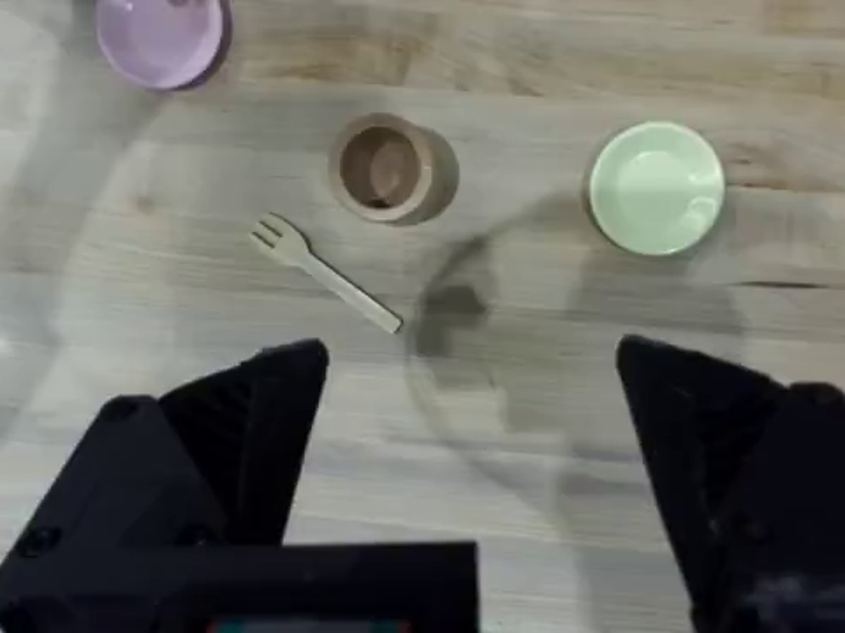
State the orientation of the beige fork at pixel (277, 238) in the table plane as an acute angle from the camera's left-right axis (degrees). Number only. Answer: 40
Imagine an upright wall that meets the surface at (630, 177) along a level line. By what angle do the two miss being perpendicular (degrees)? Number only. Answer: 2
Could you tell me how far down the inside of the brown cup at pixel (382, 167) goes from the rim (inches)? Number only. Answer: 2
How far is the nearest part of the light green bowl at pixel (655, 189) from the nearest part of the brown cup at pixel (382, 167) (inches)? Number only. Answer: 3
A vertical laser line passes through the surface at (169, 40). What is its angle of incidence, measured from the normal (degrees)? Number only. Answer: 3
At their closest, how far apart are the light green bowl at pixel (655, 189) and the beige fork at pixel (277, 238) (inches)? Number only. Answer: 5
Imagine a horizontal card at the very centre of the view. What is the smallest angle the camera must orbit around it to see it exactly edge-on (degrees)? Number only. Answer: 81
